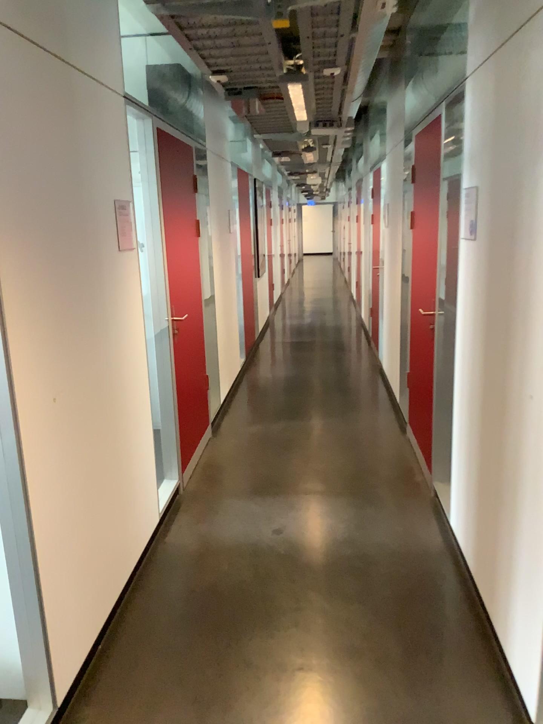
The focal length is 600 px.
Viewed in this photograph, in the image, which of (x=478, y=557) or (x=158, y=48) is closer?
(x=478, y=557)

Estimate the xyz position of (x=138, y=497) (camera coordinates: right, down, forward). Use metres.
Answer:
(-0.63, 0.69, 2.87)

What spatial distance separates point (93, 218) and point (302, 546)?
6.09ft

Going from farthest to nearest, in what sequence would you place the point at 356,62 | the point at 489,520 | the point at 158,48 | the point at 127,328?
the point at 158,48, the point at 356,62, the point at 127,328, the point at 489,520

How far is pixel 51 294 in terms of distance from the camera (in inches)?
75.5

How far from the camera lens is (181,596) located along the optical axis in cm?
264

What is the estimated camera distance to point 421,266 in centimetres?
388

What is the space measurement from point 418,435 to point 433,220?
56.5 inches

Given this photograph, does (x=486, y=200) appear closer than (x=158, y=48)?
Yes

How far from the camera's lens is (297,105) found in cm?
379

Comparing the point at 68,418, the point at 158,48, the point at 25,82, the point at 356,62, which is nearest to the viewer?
the point at 25,82

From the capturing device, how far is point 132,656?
2.30 metres

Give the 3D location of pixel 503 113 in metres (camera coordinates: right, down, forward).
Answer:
(0.76, -0.79, 1.97)

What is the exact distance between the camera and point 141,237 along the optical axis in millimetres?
3145

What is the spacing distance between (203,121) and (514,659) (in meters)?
4.08

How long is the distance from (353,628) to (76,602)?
1083 millimetres

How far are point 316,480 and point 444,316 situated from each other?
1.31m

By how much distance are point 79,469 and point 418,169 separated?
2.76 metres

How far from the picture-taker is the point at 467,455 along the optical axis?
2.59 metres

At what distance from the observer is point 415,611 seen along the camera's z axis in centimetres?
249

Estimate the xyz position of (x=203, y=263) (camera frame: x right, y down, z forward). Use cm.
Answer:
(-50, -69, 453)

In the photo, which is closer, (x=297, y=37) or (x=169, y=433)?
(x=297, y=37)

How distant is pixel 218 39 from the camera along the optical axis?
8.14ft
